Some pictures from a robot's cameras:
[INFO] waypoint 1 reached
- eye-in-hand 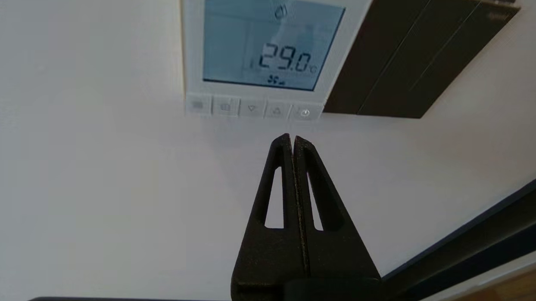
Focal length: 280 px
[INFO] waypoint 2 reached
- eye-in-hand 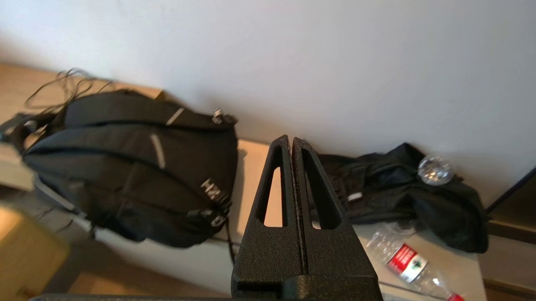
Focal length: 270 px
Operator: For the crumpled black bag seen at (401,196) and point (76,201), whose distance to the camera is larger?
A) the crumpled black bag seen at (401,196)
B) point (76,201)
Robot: A)
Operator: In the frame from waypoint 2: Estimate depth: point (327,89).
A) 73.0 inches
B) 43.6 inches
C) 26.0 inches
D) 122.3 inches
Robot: C)
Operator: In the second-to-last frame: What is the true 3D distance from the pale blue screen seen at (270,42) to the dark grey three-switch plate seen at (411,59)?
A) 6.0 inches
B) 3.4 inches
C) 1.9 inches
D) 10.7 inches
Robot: B)
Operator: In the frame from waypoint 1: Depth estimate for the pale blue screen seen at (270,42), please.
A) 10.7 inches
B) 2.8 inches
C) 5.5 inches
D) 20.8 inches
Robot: C)
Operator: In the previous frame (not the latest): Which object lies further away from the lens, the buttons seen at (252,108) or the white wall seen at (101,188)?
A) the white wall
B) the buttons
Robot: A)
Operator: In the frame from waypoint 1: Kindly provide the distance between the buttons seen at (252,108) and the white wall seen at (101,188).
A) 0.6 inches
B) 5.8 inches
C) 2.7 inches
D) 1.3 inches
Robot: B)
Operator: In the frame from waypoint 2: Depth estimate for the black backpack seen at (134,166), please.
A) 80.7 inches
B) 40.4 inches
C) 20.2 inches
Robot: C)
